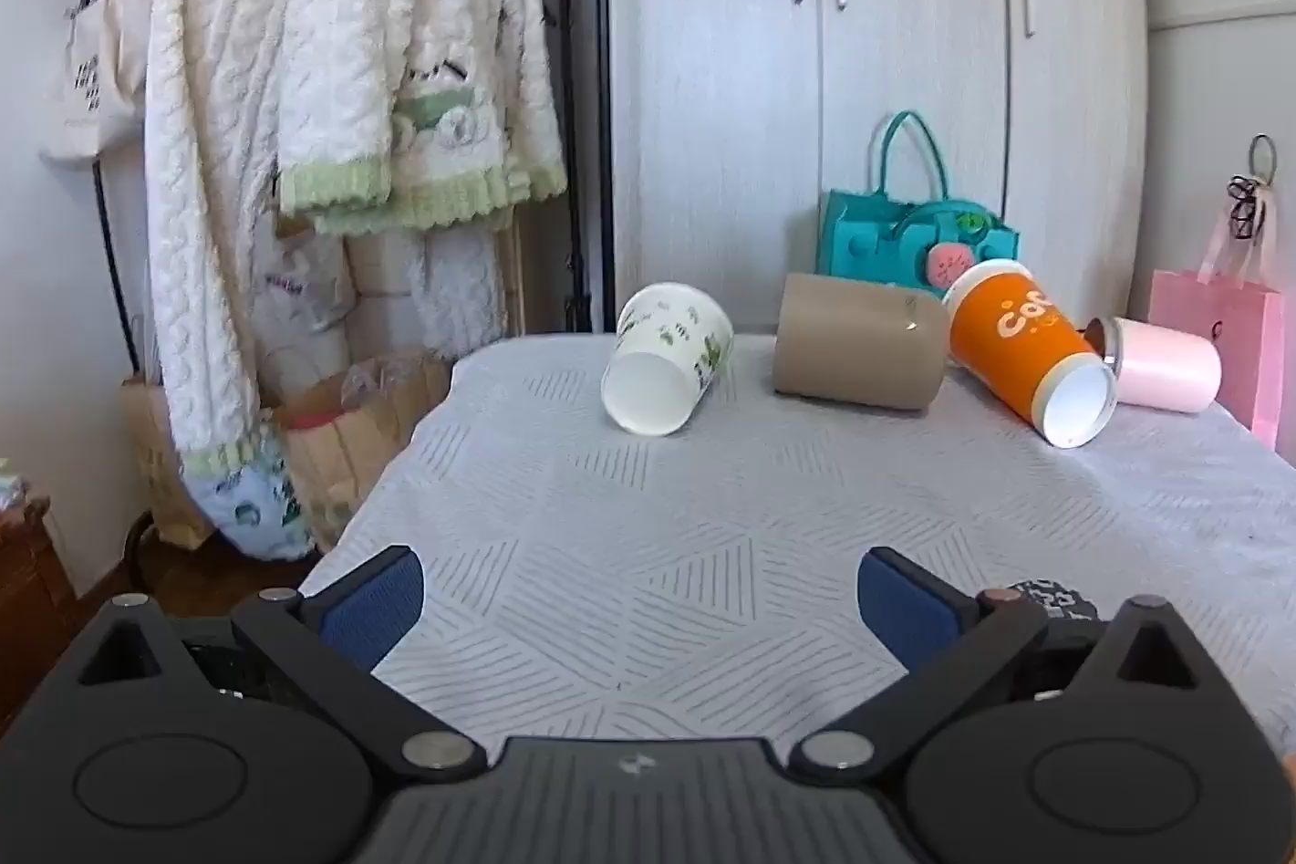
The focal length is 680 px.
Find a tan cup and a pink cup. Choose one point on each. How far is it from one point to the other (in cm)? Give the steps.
Tan cup: pixel (850, 342), depth ≈ 38.8 cm
Pink cup: pixel (1164, 368), depth ≈ 38.7 cm
Gap across the image ≈ 26.2 cm
Depth gap = 38.8 - 38.7 = 0.1 cm
Distance = √(gap across the image² + depth gap²) = √(26.2² + 0.1²) = 26.2 cm
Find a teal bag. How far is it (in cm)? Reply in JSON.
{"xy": [876, 240], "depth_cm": 89.8}
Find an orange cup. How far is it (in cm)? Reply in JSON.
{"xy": [1012, 338], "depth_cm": 38.8}
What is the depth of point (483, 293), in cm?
112.5
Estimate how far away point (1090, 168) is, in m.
1.03
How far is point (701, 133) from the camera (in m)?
1.04
